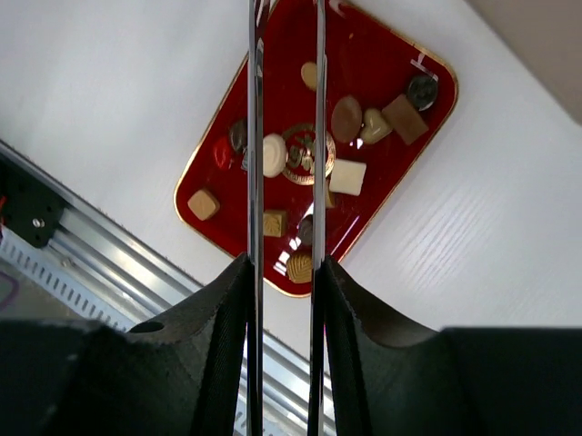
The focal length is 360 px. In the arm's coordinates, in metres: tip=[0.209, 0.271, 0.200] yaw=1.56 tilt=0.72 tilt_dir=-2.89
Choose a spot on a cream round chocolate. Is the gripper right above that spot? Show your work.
Cream round chocolate: pixel (274, 144)
Spot straight below the gripper: (332, 203)
Offset right in the image ≈ -0.054 m
Offset up in the image ≈ 0.050 m
Image right, in the arm's axes = (cos(yaw), sin(yaw)) = (cos(1.56), sin(1.56)) = (0.011, 1.000)
Image up, in the arm's axes = (-sin(yaw), cos(yaw)) = (-1.000, 0.011)
Move = offset right × image right + offset up × image up = -0.054 × (0.011, 1.000) + 0.050 × (-1.000, 0.011) = (-0.051, -0.053) m
Goal = tip + move = (0.209, 0.271) + (-0.051, -0.053) = (0.158, 0.218) m
Length of the move = √((-0.051)² + (-0.053)²) = 0.074 m
Lined up (within 0.02 m)? 0.074 ≥ 0.02, so no
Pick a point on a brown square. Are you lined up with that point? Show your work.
Brown square: pixel (401, 113)
Spot straight below the gripper: (332, 203)
Offset right in the image ≈ 0.053 m
Offset up in the image ≈ 0.075 m
Image right, in the arm's axes = (cos(yaw), sin(yaw)) = (cos(1.56), sin(1.56)) = (0.011, 1.000)
Image up, in the arm's axes = (-sin(yaw), cos(yaw)) = (-1.000, 0.011)
Move = offset right × image right + offset up × image up = 0.053 × (0.011, 1.000) + 0.075 × (-1.000, 0.011) = (-0.074, 0.054) m
Goal = tip + move = (0.209, 0.271) + (-0.074, 0.054) = (0.135, 0.325) m
Length of the move = √((-0.074)² + 0.054²) = 0.092 m
Lined up (within 0.02 m)? 0.092 ≥ 0.02, so no
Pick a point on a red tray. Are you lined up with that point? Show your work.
Red tray: pixel (373, 63)
Spot straight below the gripper: (332, 203)
Offset right in the image ≈ 0.030 m
Offset up in the image ≈ 0.117 m
Image right, in the arm's axes = (cos(yaw), sin(yaw)) = (cos(1.56), sin(1.56)) = (0.011, 1.000)
Image up, in the arm's axes = (-sin(yaw), cos(yaw)) = (-1.000, 0.011)
Move = offset right × image right + offset up × image up = 0.030 × (0.011, 1.000) + 0.117 × (-1.000, 0.011) = (-0.117, 0.031) m
Goal = tip + move = (0.209, 0.271) + (-0.117, 0.031) = (0.092, 0.302) m
Length of the move = √((-0.117)² + 0.031²) = 0.121 m
Lined up (within 0.02 m)? 0.121 ≥ 0.02, so no
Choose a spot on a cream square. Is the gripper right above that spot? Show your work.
Cream square: pixel (348, 173)
Spot straight below the gripper: (332, 203)
Offset right in the image ≈ 0.013 m
Offset up in the image ≈ 0.027 m
Image right, in the arm's axes = (cos(yaw), sin(yaw)) = (cos(1.56), sin(1.56)) = (0.011, 1.000)
Image up, in the arm's axes = (-sin(yaw), cos(yaw)) = (-1.000, 0.011)
Move = offset right × image right + offset up × image up = 0.013 × (0.011, 1.000) + 0.027 × (-1.000, 0.011) = (-0.027, 0.013) m
Goal = tip + move = (0.209, 0.271) + (-0.027, 0.013) = (0.182, 0.284) m
Length of the move = √((-0.027)² + 0.013²) = 0.030 m
Lined up (within 0.02 m)? 0.030 ≥ 0.02, so no
